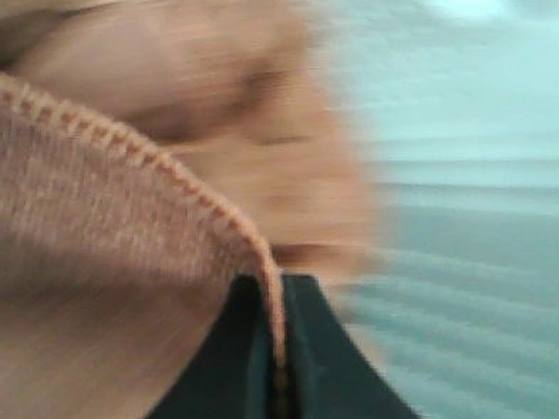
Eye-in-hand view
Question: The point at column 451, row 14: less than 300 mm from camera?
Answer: yes

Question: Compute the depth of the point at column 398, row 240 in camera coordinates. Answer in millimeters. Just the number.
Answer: 262

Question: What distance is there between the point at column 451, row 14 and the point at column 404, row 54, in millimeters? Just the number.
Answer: 26

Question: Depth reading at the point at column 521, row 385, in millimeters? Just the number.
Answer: 212

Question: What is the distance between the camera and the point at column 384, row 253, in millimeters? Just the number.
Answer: 265

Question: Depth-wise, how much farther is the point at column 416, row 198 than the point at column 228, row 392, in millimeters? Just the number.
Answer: 177

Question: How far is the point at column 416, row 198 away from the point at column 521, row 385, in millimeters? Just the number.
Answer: 75

